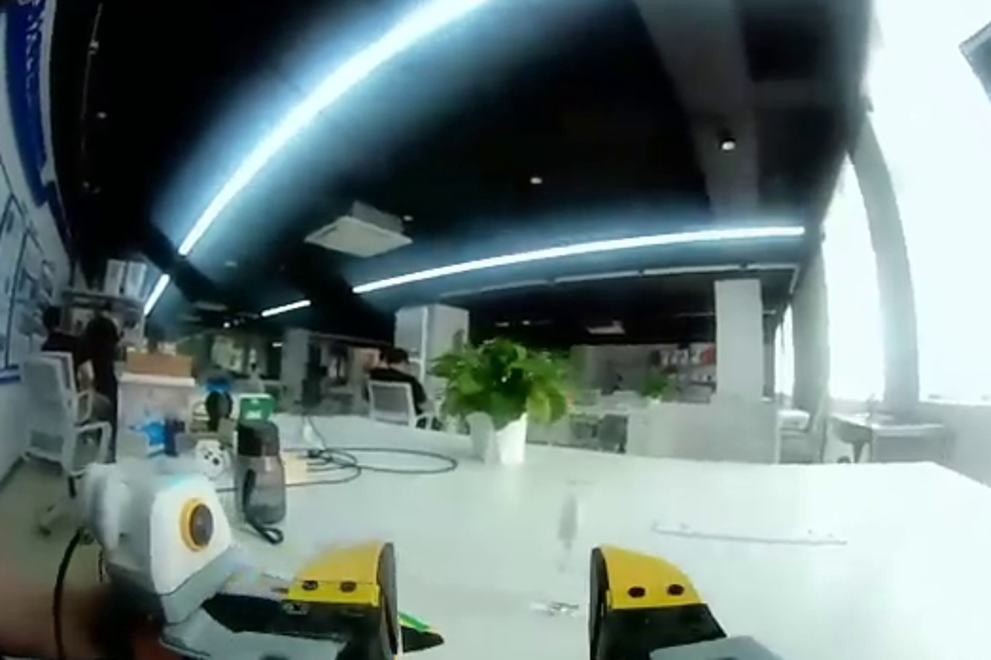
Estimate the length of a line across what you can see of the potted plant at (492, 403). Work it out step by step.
Actual size ≈ 30.0 cm
Edges: (445, 414), (565, 387)
Apparent size = √((565 − 445)² + (414 − 387)²) = 123 px
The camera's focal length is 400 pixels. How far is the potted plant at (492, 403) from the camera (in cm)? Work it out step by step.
Distance from the camera = focal length × actual size / apparent size = 400 × 30.0 / 123 = 97.6 cm
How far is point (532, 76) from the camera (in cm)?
202.6
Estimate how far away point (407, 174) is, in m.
3.103
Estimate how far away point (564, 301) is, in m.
5.373
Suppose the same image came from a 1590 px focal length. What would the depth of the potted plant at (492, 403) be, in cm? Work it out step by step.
Distance from the camera = focal length × actual size / apparent size = 1590 × 30.0 / 123 = 387.8 cm
